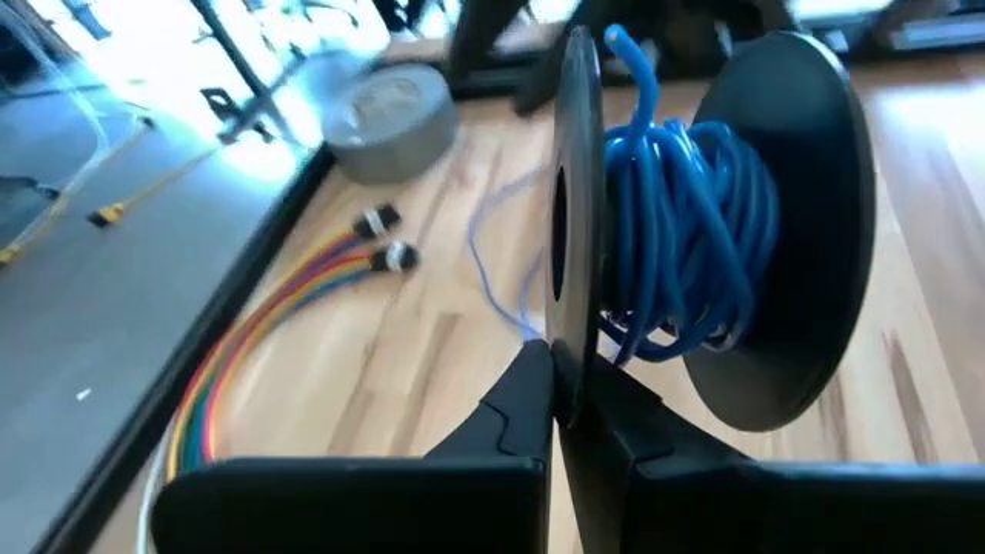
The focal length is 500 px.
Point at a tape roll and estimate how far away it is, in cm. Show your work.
Pixel: (391, 128)
Opposite edges: (331, 149), (453, 102)
Size in the image = sqrt((453 - 331)**2 + (149 - 102)**2) = 131 px
Real size ~ 12.9 cm
Depth = focal length * real size / size in the image = 500 * 12.9 / 131 = 49.2 cm
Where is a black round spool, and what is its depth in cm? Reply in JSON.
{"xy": [781, 94], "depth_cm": 9.6}
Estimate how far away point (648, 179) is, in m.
0.091
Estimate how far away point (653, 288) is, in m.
0.091
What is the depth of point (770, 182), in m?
0.095
